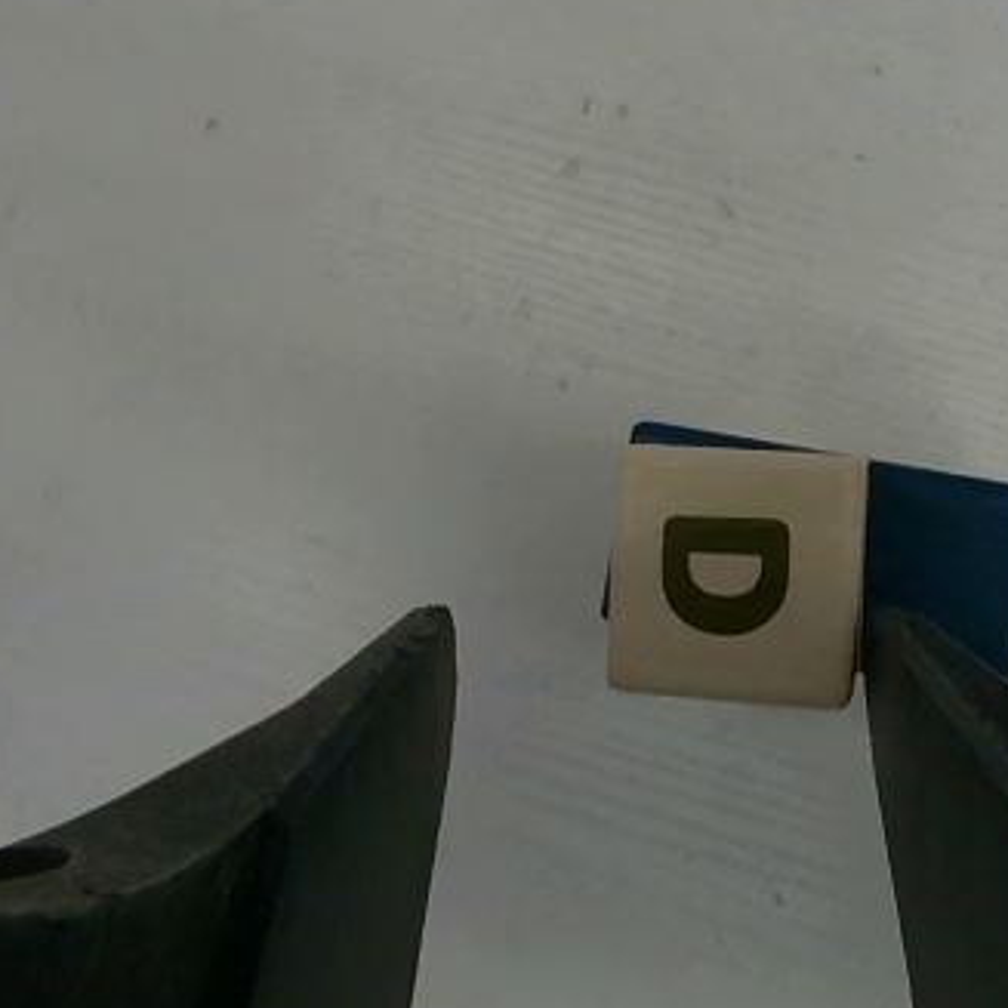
Tapping the tan wooden block at column 738, row 556 on its left edge sends it which way, away from the centre or toward the centre of the image?
1: away from the centre 2: toward the centre
Answer: 1
Which direction, right or left, would the dark blue block at column 950, row 540 need to go to end up on the other side of the tan wooden block at column 738, row 556 as seen by the camera?
1: left 2: right
Answer: 1
